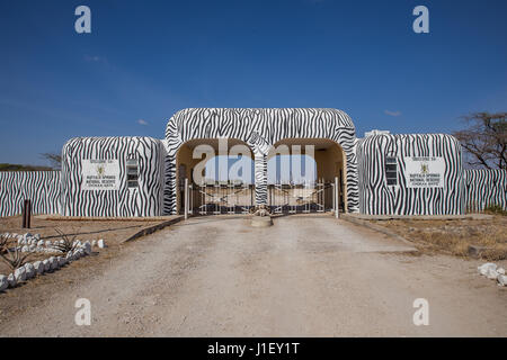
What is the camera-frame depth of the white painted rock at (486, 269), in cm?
464.8
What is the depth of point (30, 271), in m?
4.543
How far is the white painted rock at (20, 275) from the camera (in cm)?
433.2
